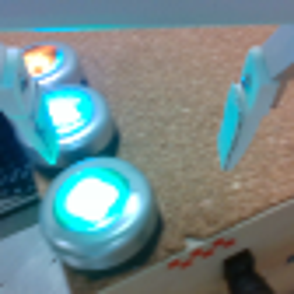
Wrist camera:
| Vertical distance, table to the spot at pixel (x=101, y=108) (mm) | 38 |
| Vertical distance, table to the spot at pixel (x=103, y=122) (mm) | 34 |
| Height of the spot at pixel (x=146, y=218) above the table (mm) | 29 |
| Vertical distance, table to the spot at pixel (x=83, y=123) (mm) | 40 |
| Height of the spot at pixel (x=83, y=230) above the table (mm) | 37 |
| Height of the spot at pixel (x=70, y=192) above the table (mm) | 41 |
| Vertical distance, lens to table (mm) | 211 |
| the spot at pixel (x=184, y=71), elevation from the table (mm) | 0 |
